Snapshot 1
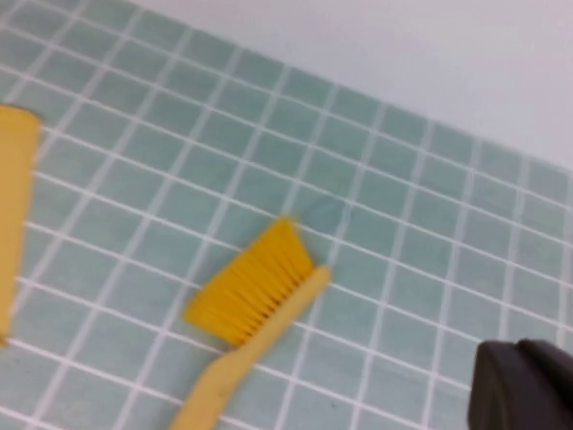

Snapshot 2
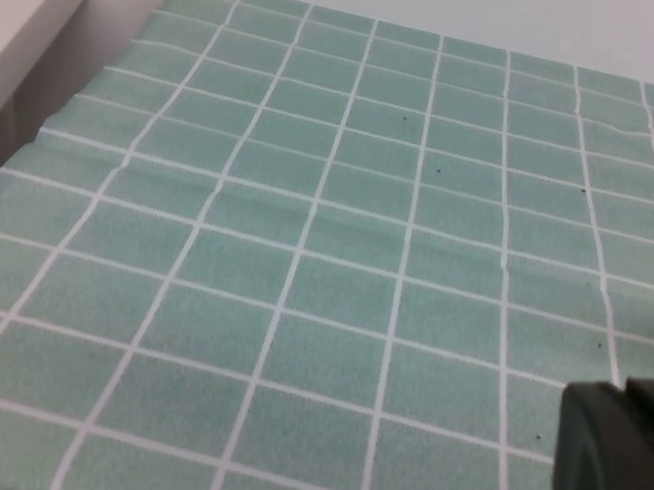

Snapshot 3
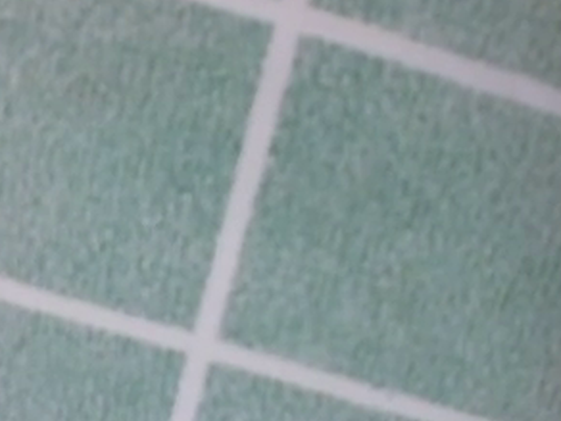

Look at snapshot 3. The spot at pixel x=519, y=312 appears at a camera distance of 128 mm.
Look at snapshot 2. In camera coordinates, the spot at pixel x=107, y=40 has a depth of 624 mm.
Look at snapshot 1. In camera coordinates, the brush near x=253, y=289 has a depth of 400 mm.
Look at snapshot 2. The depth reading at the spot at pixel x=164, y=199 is 373 mm.
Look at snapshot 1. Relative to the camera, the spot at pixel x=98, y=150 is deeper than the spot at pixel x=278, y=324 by 59 mm.
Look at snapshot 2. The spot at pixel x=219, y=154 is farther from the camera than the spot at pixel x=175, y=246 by 60 mm.
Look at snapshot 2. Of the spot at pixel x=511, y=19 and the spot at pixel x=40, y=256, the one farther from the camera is the spot at pixel x=511, y=19.
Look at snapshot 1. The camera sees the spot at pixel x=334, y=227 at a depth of 460 mm.
